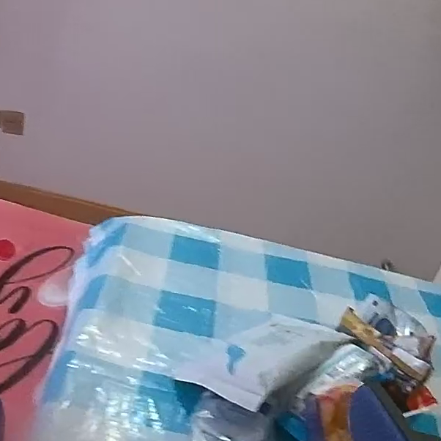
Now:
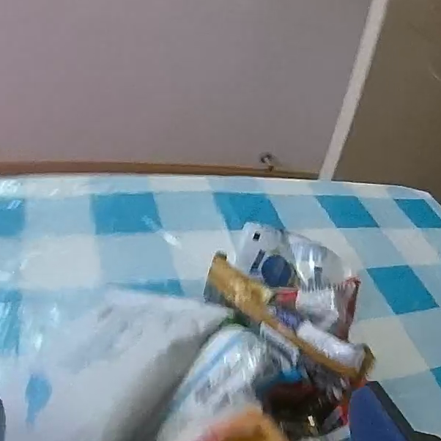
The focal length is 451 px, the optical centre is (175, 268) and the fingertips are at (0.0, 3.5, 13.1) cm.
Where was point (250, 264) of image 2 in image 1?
[368, 319]
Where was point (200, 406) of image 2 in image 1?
[330, 378]
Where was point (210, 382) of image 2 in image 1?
[337, 368]
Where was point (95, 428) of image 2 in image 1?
[273, 373]
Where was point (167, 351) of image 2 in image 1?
[317, 345]
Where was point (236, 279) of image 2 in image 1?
[359, 323]
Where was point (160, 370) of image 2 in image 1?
[312, 353]
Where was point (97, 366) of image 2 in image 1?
[273, 345]
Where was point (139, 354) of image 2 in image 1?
[300, 343]
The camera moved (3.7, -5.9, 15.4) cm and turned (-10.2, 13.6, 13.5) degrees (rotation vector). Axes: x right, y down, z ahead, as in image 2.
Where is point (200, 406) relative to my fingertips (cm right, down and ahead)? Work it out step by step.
Same point in image 1: (330, 378)
Lens distortion: noticeable, but triangulation still works here
With the camera's turn undone = (330, 378) rotated by (10.2, -13.6, -13.5) degrees = (227, 268)
Shift in y = 268 − 406 = -138 px
Pixels from centre = 268 − 268 = 0 px
Depth = (focal length × move down − pixels from centre × move ahead) / shift = (451 × (-5.9) − 0 × 15.4) / (-138) = (-2660.9 − 0) / (-138) = -2660.9 / (-138) = 19.3 cm
Right of the camera ≈ 1.1 cm
Down from the camera ≈ 6.1 cm
Offset = (right, down, depth) − fingertips = (1.1, 6.1, 19.3) − (0.0, 3.5, 13.1) = (1.1, 2.6, 6.2) cm
Between the fingers? no
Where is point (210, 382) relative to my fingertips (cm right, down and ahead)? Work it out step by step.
Same point in image 1: (337, 368)
Lens distortion: noticeable, but triangulation still works here
With the camera's turn undone = (337, 368) rotated by (10.2, -13.6, -13.5) degrees = (231, 258)
Shift in y = 258 − 382 = -124 px
Pixels from centre = 258 − 268 = -10 px
Depth = (focal length × move down − pixels from centre × move ahead) / shift = (451 × (-5.9) − (-10) × 15.4) / (-124) = (-2660.9 − (-154)) / (-124) = -2506.9 / (-124) = 20.2 cm
Right of the camera = (x − centre x) × depth / focal length = (210 − 175) × 20.2 / 451 = 1.6 cm
Down from the camera = (y − centre y) × depth / focal length = (382 − 268) × 20.2 / 451 = 5.1 cm
Offset = (right, down, depth) − fingertips = (1.6, 5.1, 20.2) − (0.0, 3.5, 13.1) = (1.6, 1.6, 7.1) cm
Between the fingers? no
